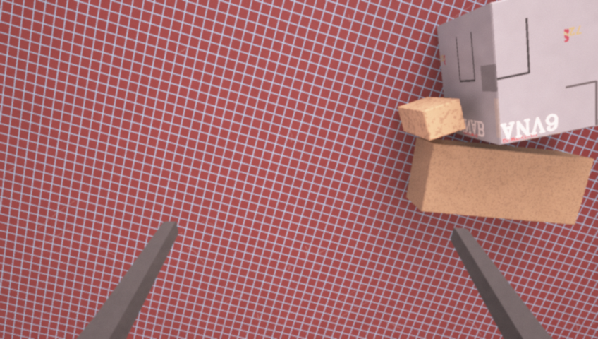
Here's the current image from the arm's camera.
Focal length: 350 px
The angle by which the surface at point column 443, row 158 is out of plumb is 90°.
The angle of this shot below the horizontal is 77°.
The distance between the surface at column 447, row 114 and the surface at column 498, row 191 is 9.3 cm.
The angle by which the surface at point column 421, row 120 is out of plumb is 1°.
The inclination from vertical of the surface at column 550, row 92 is 90°.
